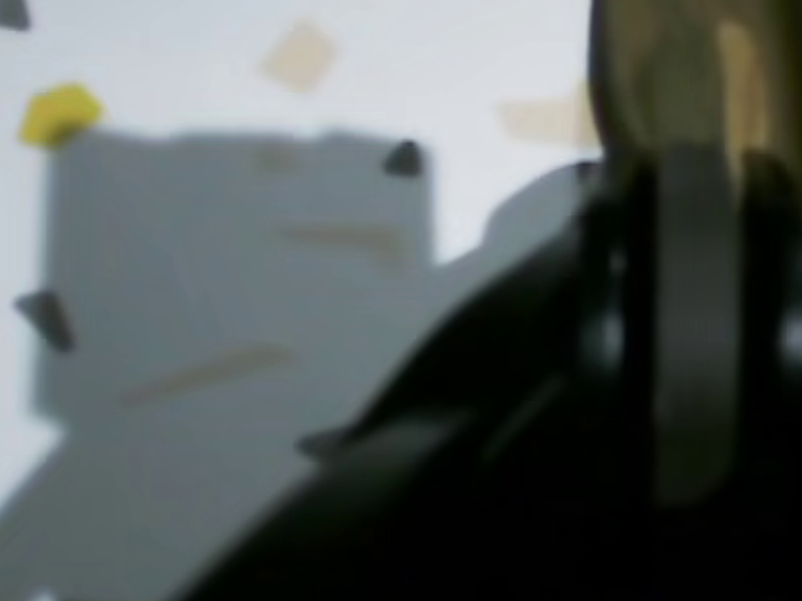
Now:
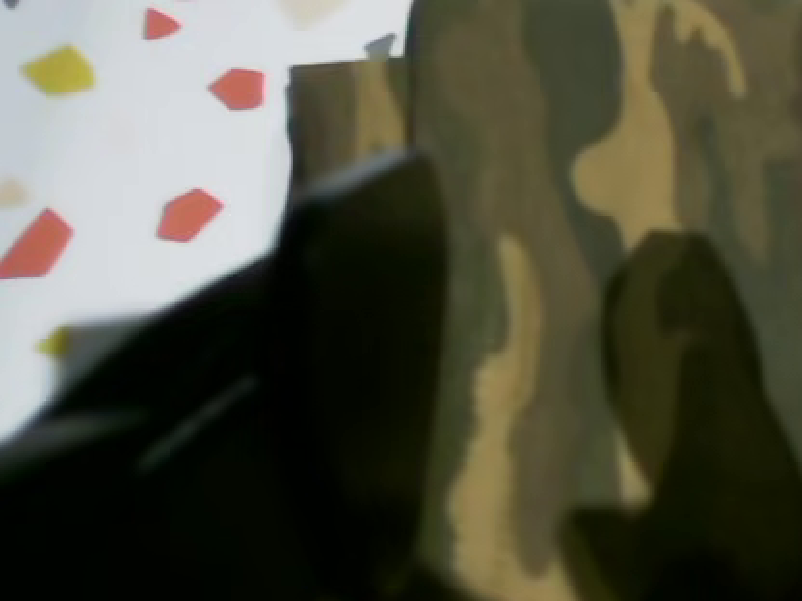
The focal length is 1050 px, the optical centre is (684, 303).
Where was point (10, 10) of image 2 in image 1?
out of view
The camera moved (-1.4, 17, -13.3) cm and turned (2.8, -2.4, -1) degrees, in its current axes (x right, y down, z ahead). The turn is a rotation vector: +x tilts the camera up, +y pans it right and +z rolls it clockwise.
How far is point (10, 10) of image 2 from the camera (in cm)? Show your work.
Same point in image 1: out of view, so can't triangulate
Depth by eye ~ 18.9 cm
